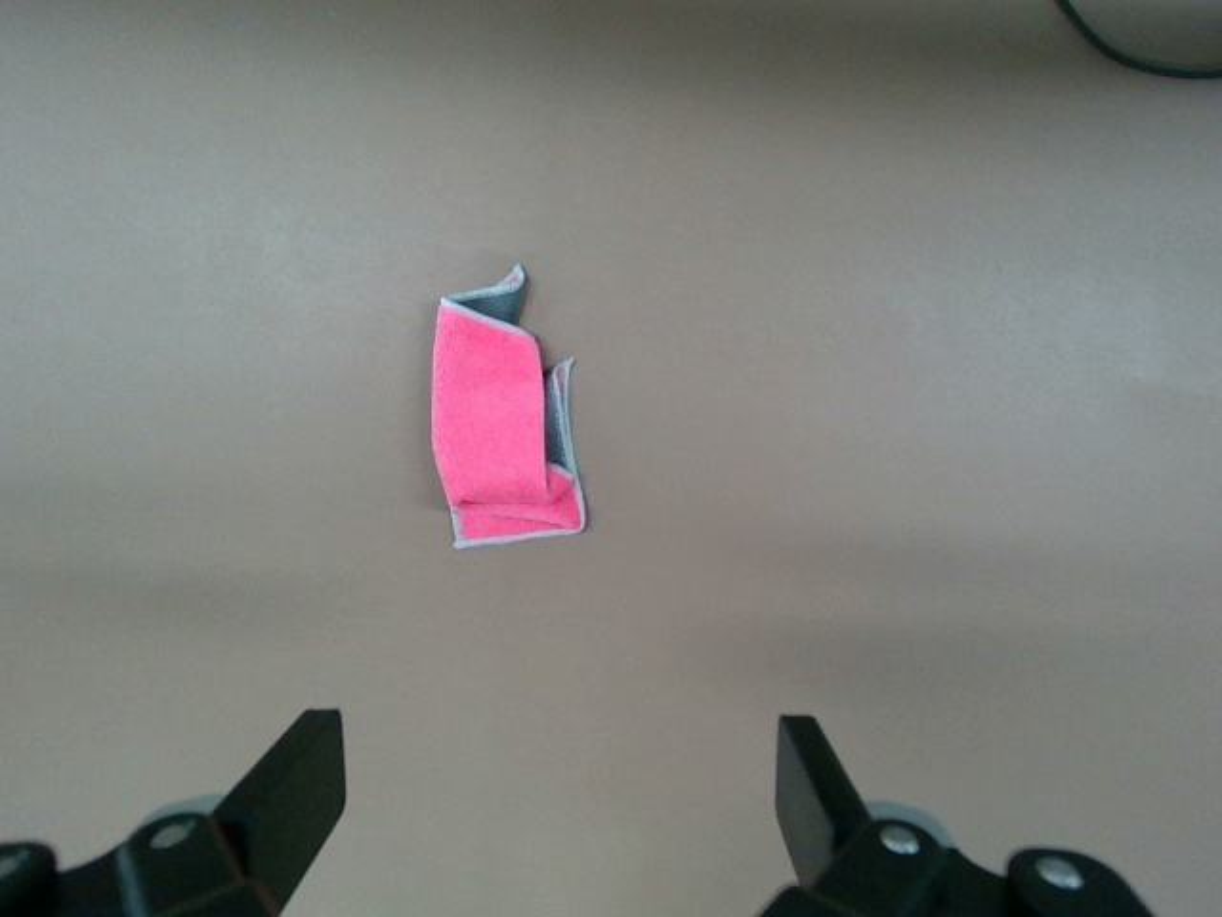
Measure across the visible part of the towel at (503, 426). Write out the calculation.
Real size ≈ 19.3 cm
Endpoints: (491, 287), (514, 540)
Size in the image = √((514 − 491)² + (540 − 287)²) = 254 px
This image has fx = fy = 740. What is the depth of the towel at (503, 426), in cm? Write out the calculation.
Depth = focal length × real size / size in the image = 740 × 19.3 / 254 = 56.2 cm
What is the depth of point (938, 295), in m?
0.56
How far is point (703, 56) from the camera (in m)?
0.54
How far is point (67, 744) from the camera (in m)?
0.60
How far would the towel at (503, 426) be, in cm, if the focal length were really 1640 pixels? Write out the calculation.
Depth = focal length × real size / size in the image = 1640 × 19.3 / 254 = 124.6 cm
